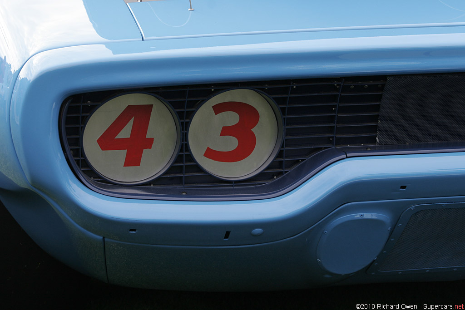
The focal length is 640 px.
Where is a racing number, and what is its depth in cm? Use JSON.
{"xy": [236, 132], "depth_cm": 95.2}
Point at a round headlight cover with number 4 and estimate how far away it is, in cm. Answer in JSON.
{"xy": [131, 138], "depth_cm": 92.3}
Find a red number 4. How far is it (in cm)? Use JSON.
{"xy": [135, 136], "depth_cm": 92.4}
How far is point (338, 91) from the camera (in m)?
0.94
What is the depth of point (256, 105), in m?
0.95
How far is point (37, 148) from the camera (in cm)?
88.3
